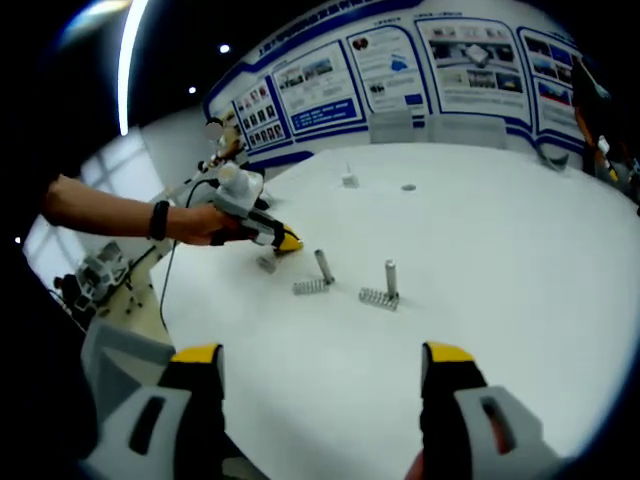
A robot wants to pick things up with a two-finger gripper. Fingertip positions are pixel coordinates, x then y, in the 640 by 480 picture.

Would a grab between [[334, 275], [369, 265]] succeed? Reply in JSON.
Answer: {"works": false, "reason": "misses"}

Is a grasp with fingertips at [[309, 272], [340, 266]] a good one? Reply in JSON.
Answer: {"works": true}

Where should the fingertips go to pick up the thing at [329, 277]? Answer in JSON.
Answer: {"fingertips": [[284, 276], [333, 268]]}

